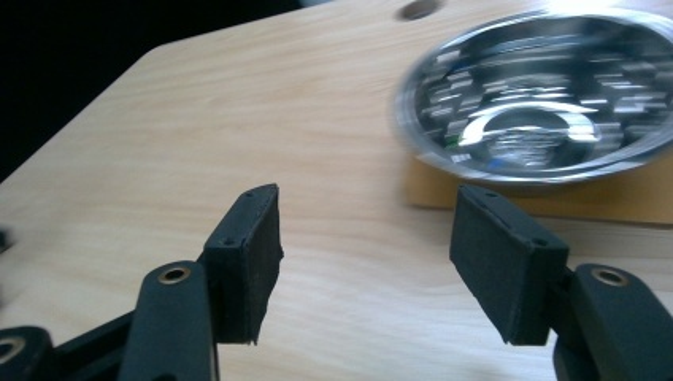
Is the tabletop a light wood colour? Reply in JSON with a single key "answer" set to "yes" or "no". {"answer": "yes"}
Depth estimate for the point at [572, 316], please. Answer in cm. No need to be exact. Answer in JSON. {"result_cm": 6}
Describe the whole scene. A shiny metal bowl sits on a flat brown piece at the upper right of a light wooden table. Two black gripper fingers reach in from the bottom of the view, with an empty stretch of table between them. The area beyond the table at the upper left is dark.
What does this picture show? It shows a robot gripper's two black fingers over a light wooden table, with a shiny metal bowl resting on a brown piece near the upper right.
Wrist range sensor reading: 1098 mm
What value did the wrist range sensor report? 1098 mm
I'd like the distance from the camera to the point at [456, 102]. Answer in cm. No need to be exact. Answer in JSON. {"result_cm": 21}
